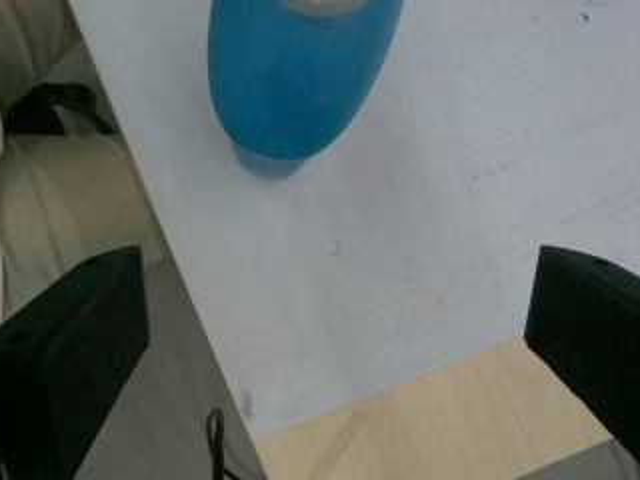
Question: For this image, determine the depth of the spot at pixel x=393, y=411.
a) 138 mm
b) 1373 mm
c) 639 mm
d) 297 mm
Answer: d

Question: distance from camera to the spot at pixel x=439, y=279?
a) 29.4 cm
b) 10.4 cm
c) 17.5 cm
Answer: a

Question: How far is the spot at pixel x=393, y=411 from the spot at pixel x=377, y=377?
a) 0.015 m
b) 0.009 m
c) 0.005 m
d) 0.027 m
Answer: d

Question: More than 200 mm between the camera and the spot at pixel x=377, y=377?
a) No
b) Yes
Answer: b

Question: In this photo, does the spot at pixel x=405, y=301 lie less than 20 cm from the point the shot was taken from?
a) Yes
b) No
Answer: b

